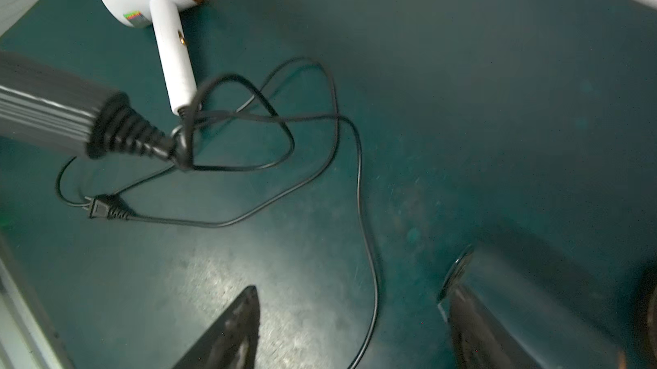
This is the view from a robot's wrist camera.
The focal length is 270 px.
Q: How far is the handle at 174,54 in front of your fingers, counting only the gripper's forward direction? Tell me briefly.
A: 32.6 cm forward.
Q: What translation, sideways and vertical only, points the jaws at the handle at 174,54? Tell me briefly.
A: Move 24.7 cm to the left and 2.4 cm up.
